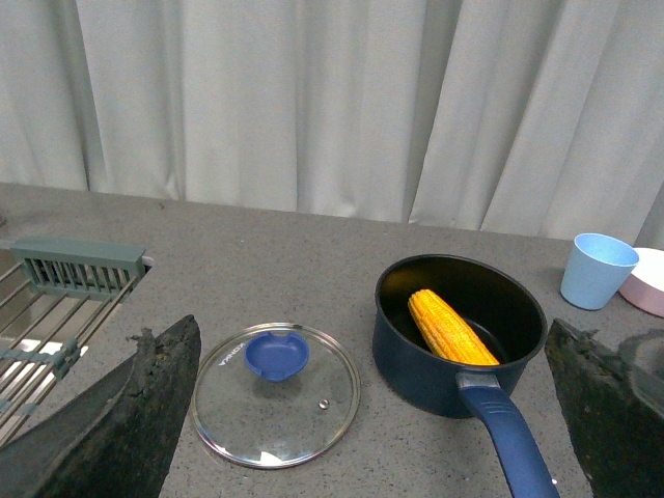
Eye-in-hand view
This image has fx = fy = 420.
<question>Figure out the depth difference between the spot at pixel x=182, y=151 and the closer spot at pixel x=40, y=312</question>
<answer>4.9 in</answer>
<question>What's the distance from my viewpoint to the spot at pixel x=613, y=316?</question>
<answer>21.8 in</answer>
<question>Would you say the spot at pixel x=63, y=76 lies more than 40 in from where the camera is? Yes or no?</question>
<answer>no</answer>
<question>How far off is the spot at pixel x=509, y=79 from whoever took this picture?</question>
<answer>23.3 in</answer>
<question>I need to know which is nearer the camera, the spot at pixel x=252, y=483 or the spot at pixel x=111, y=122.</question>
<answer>the spot at pixel x=252, y=483</answer>
